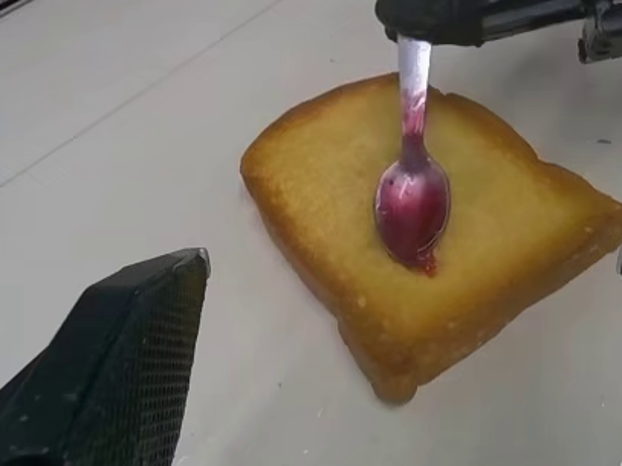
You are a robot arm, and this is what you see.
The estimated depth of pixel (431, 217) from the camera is 20.7 centimeters.
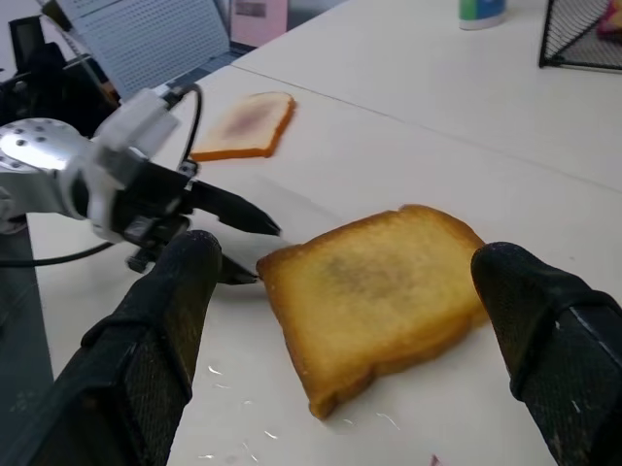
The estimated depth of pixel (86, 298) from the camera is 32.9 centimeters.
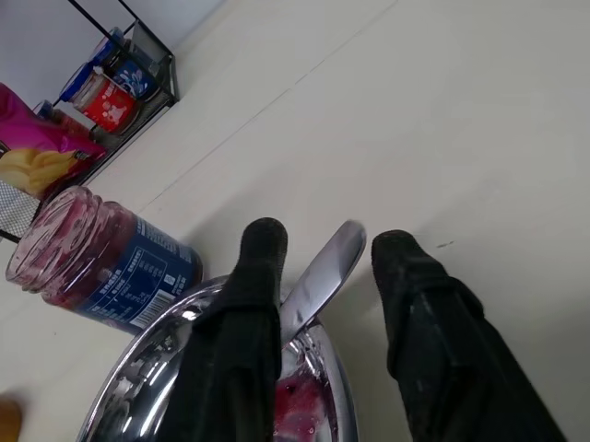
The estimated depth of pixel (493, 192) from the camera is 13.5 centimeters.
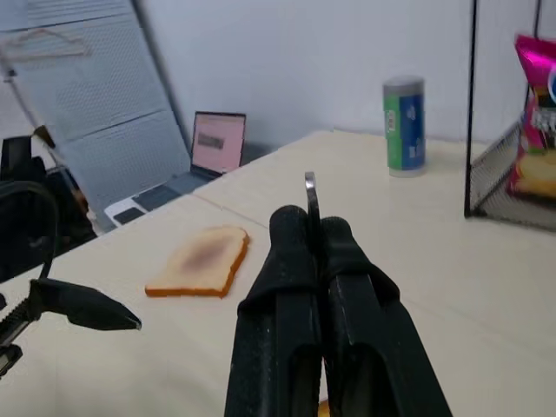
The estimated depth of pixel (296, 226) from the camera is 9.0 centimeters.
